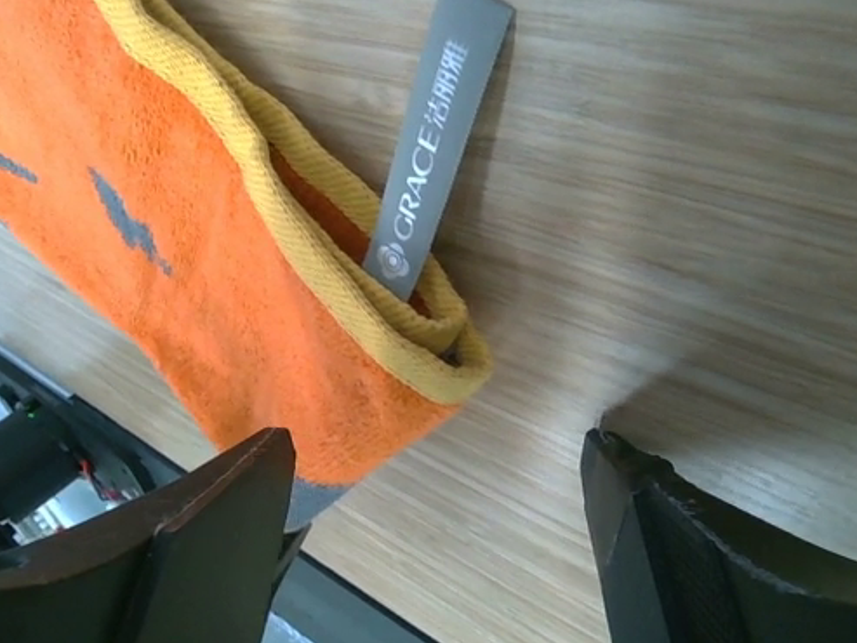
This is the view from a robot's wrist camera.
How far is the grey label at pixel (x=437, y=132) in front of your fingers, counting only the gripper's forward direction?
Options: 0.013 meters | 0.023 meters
0.023 meters
